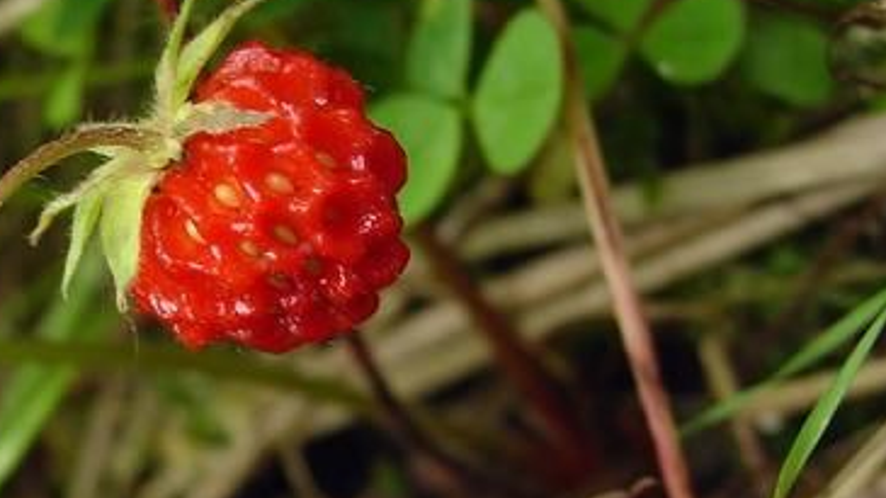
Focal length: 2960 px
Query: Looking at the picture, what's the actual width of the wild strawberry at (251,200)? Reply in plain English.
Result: 0.013m, roughly.
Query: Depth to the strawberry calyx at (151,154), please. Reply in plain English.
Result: 0.120m, roughly.
